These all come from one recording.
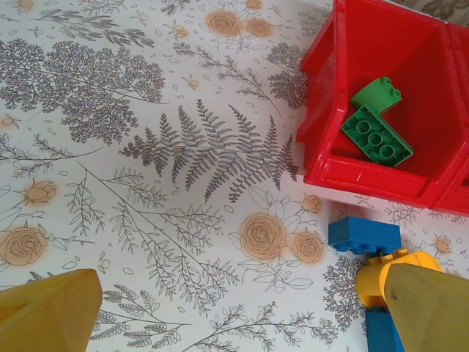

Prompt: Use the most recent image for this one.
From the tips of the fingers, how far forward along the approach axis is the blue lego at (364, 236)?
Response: 0.113 metres.

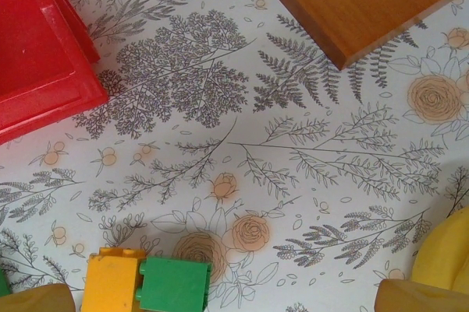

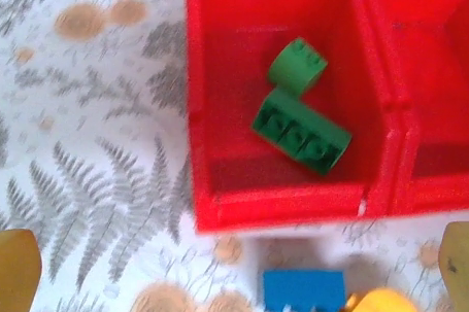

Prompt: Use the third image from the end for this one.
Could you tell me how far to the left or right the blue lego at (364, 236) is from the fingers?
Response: 0.099 metres right.

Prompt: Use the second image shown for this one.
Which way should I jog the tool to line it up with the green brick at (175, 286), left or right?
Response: Left.

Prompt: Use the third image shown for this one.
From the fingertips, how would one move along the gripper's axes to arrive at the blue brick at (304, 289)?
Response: 0.040 metres right, 0.128 metres down and 0.090 metres forward.

